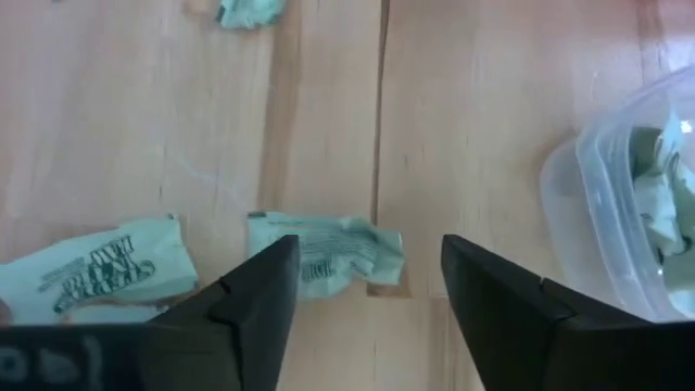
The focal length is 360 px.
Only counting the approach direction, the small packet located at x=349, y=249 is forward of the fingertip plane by 0.8 in.
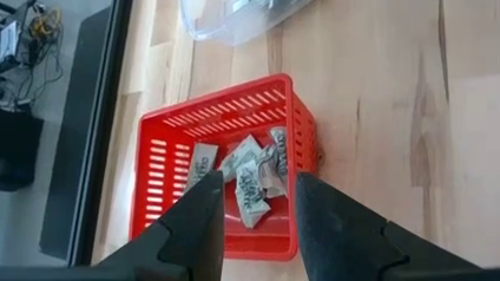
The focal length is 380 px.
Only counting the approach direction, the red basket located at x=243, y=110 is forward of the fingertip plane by 7.0 in.
